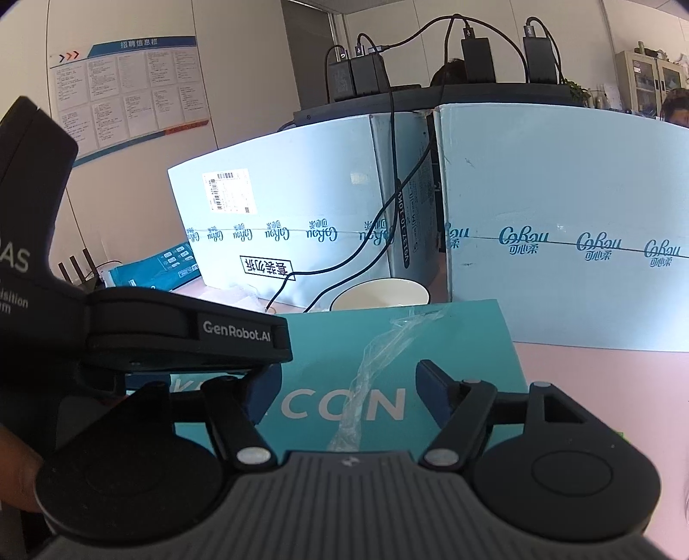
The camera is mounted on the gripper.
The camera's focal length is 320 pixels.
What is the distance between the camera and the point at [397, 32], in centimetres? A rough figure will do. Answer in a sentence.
Relative to the camera, the point at [397, 32] sits at a depth of 291 cm.
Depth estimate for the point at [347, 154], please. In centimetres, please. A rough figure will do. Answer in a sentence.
The range from the camera to the point at [347, 154] is 33 cm.
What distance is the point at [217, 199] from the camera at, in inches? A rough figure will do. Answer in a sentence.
From the lens, the point at [217, 199] is about 19 in away.
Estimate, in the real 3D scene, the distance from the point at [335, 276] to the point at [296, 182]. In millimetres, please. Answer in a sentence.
A straight line from the point at [335, 276] to the point at [296, 182] would be 131 mm long.
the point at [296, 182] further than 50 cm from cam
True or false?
false
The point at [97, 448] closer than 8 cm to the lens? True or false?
true
